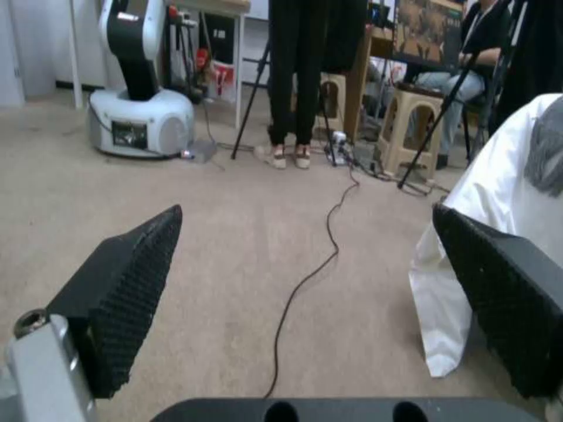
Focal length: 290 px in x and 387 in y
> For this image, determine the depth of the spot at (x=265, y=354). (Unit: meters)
0.72m from the camera.
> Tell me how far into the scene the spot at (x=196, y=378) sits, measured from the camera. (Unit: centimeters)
It's about 65cm away.
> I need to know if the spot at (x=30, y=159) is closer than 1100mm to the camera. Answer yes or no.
No.
